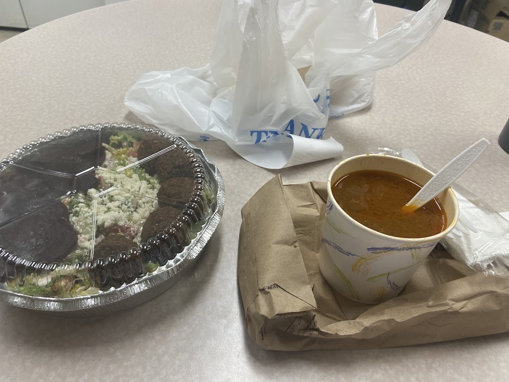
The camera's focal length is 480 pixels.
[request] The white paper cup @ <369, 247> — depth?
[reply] 38.1 cm
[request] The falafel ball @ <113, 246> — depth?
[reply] 41.8 cm
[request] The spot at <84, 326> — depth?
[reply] 41.9 cm
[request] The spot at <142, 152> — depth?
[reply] 51.8 cm
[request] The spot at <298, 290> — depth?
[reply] 38.9 cm
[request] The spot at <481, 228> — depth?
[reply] 45.1 cm
